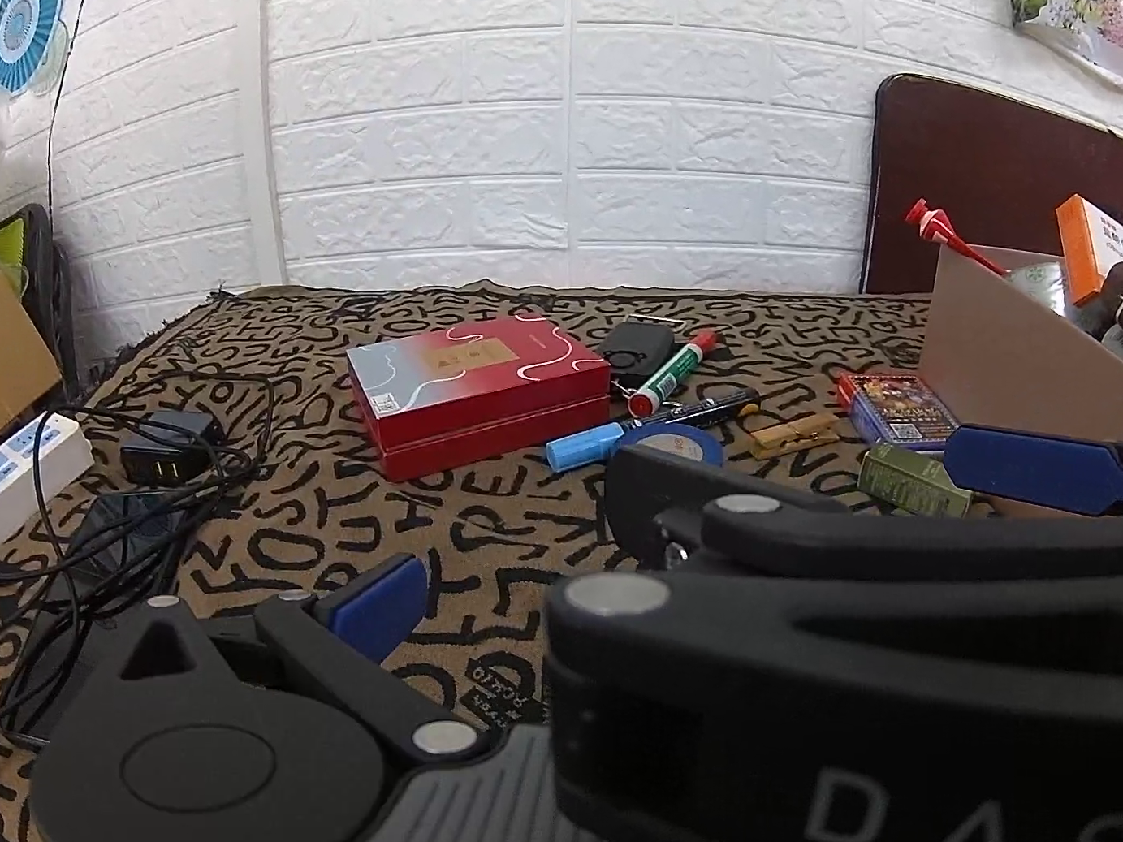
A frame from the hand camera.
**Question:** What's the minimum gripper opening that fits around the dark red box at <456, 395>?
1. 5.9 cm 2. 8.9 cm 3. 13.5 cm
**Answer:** 3.

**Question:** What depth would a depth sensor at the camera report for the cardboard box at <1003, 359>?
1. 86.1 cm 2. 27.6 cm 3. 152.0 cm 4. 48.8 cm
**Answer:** 2.

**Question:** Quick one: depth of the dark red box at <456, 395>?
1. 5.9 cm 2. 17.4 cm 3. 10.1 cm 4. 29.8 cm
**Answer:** 4.

